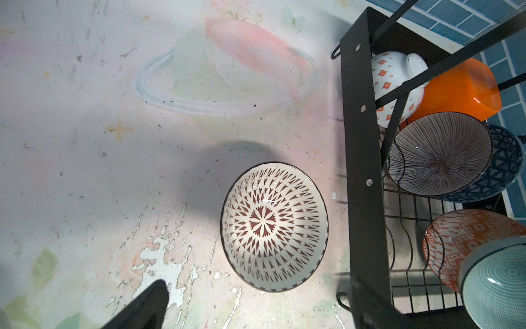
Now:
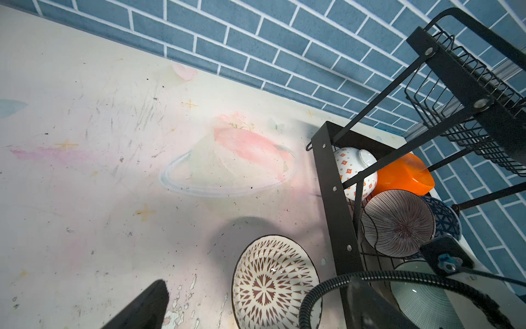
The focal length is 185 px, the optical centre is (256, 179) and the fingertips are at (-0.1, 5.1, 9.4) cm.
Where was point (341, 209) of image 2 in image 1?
[368, 136]
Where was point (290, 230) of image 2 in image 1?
[299, 160]
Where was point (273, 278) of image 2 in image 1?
[274, 210]
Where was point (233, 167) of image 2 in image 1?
[231, 77]
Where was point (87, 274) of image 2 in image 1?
[59, 196]
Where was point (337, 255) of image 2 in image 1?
[352, 190]
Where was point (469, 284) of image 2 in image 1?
out of view
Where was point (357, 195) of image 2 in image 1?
[393, 118]
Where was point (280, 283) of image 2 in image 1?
[281, 216]
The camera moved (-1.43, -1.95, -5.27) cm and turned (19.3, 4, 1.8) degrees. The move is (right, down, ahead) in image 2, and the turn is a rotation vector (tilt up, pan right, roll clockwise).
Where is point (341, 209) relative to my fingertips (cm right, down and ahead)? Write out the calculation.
Match in image 1: (368, 136)
Lens distortion: small, but non-square pixels can throw off triangulation
Depth by eye ≈ 30.3 cm
Right of the camera ≈ 14.1 cm
Down from the camera ≈ 4.5 cm
Offset = (right, down, depth) − fingertips = (14.1, 4.5, 30.3) − (-0.1, 5.1, 9.4) = (14.2, -0.6, 20.9) cm
Would the fingertips close on that exact spot? no
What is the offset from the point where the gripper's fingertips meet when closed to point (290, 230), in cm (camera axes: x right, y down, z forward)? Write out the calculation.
Match in image 1: (299, 160)
Lens distortion: small
With the camera's turn undone = (299, 160) rotated by (-19.3, -4, -1.8) degrees = (287, 222)
Disparity in y = 222 − 230 = -8 px, too small to triangulate
Depth by eye ≈ 32.0 cm
Right of the camera ≈ 5.9 cm
Down from the camera ≈ 8.3 cm
Offset = (right, down, depth) − fingertips = (5.9, 8.3, 32.0) − (-0.1, 5.1, 9.4) = (6.0, 3.2, 22.6) cm
Would the fingertips close on that exact spot? no
